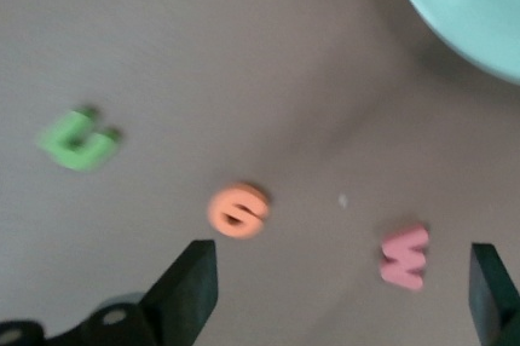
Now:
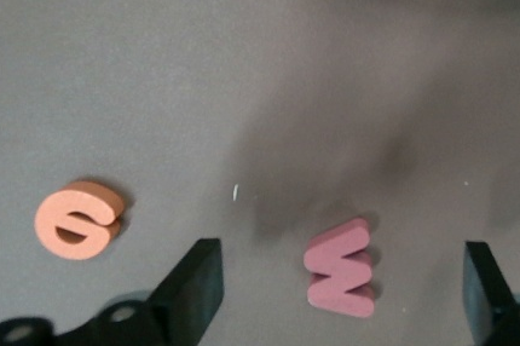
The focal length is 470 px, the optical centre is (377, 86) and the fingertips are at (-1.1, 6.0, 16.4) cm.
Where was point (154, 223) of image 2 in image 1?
[287, 217]
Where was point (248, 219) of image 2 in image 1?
[350, 219]
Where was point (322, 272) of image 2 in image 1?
[393, 257]
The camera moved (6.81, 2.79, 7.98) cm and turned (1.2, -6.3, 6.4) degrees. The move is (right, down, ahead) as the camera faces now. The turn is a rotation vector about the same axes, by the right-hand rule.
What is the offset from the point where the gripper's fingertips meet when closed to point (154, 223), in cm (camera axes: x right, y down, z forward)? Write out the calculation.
Match in image 1: (287, 217)
Lens distortion: small
With the camera's turn undone = (287, 217) rotated by (-1.2, 6.3, -6.4) degrees = (355, 232)
Parallax in x = 355 − 154 = 201 px
Pixels from centre = 355 − 377 = -22 px
Depth = (focal length × move right − pixels from centre × move ahead) / parallax = (470 × 6.81 − (-22) × 7.98) / 201 = (3200.7 − (-175.56)) / 201 = 3376.26 / 201 = 16.8 cm
Right of the camera = (x − centre x) × depth / focal length = (154 − 377) × 16.8 / 470 = -8.0 cm
Down from the camera = (y − centre y) × depth / focal length = (223 − 86) × 16.8 / 470 = 4.9 cm
Offset = (right, down, depth) − fingertips = (-8.0, 4.9, 16.8) − (-1.1, 6.0, 16.4) = (-6.9, -1.1, 0.4) cm
Between the fingers? no
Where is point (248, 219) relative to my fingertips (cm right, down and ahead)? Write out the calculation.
Match in image 1: (350, 219)
Lens distortion: small
With the camera's turn undone = (350, 219) rotated by (-1.2, 6.3, -6.4) degrees = (417, 229)
Parallax in x = 417 − 248 = 169 px
Pixels from centre = 417 − 377 = 40 px
Depth = (focal length × move right − pixels from centre × move ahead) / parallax = (470 × 6.81 − 40 × 7.98) / 169 = (3200.7 − 319.2) / 169 = 2881.5 / 169 = 17.1 cm
Right of the camera = (x − centre x) × depth / focal length = (248 − 377) × 17.1 / 470 = -4.7 cm
Down from the camera = (y − centre y) × depth / focal length = (219 − 86) × 17.1 / 470 = 4.8 cm
Offset = (right, down, depth) − fingertips = (-4.7, 4.8, 17.1) − (-1.1, 6.0, 16.4) = (-3.6, -1.2, 0.7) cm
Between the fingers? maybe
